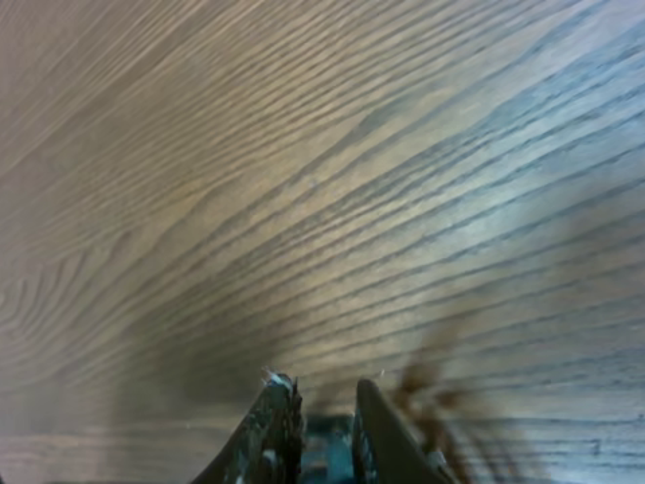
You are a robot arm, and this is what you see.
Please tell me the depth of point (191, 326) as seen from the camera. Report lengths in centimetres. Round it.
25 centimetres.
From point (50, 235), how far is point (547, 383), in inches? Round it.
13 inches.
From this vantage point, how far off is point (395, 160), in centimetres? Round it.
18 centimetres.
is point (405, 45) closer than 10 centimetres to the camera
No.
